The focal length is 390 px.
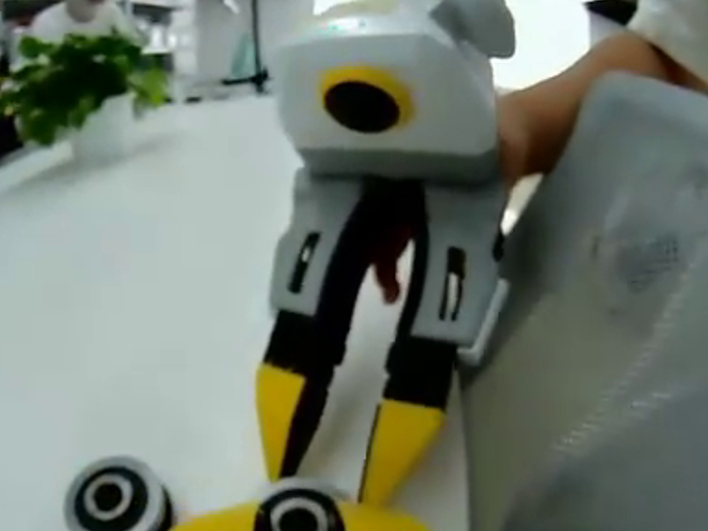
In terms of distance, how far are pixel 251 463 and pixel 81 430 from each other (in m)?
0.089

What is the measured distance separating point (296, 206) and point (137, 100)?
0.732m

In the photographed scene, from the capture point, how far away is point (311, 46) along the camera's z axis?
0.326ft

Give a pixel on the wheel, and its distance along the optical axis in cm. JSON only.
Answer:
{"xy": [302, 526], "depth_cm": 10.6}

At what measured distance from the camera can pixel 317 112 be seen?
4.61 inches

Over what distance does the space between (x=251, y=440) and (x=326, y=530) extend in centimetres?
6.4

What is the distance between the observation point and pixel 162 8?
3.015m

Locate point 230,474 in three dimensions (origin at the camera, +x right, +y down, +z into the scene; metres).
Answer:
(-0.049, 0.086, 0.138)

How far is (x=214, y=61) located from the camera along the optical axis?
434.1 cm

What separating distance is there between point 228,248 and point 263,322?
0.353 feet

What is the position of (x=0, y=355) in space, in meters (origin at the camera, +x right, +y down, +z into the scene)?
(-0.234, 0.052, 0.177)

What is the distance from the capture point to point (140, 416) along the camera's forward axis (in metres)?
0.158

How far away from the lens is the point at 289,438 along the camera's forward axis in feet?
0.428

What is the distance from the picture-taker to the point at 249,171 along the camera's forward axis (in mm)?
521

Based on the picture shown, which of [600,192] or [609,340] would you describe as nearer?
[609,340]

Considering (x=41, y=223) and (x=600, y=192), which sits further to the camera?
(x=41, y=223)

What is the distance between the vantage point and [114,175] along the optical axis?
544mm

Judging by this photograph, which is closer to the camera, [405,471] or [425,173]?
[405,471]
